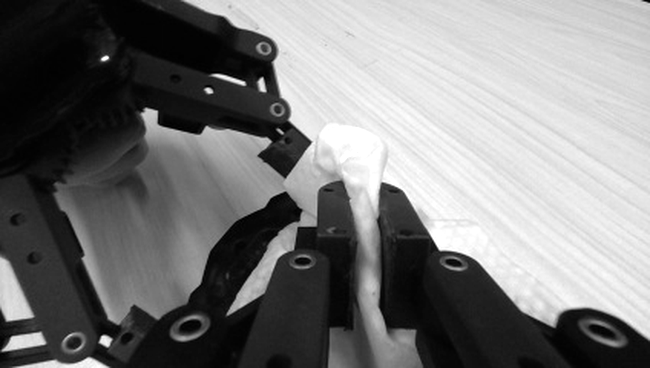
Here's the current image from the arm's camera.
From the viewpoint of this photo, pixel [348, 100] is 0.222 m away.
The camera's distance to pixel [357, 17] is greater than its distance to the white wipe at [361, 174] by 0.204 m.
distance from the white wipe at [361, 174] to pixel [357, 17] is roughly 0.251 m
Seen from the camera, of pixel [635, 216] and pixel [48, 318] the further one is pixel [635, 216].
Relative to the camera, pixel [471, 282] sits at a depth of 0.060 m.
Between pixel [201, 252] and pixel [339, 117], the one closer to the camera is pixel [201, 252].
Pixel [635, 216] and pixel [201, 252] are 0.209 m apart.
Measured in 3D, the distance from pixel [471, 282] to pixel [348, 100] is 0.178 m.
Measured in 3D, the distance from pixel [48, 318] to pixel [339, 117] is 0.169 m.
